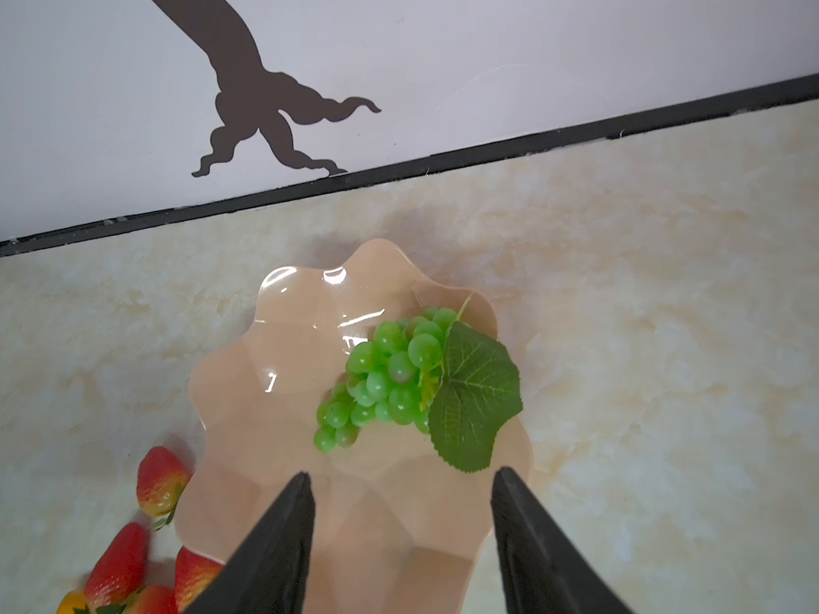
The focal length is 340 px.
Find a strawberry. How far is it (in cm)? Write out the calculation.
Position in the image: (113, 583)
Endpoints: (101, 556), (141, 585)
Apparent span = sqrt((141 - 101)^2 + (585 - 556)^2) = 49 px
Real span: about 4.0 cm
Depth = focal length * real span / apparent span = 340 * 4.0 / 49 = 27.8 cm
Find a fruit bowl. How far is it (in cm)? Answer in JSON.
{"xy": [403, 525], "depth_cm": 25.2}
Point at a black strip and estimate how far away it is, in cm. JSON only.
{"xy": [714, 105], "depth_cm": 34.2}
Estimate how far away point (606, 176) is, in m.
0.332
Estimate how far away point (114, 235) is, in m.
0.483
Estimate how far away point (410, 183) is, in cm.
38.6
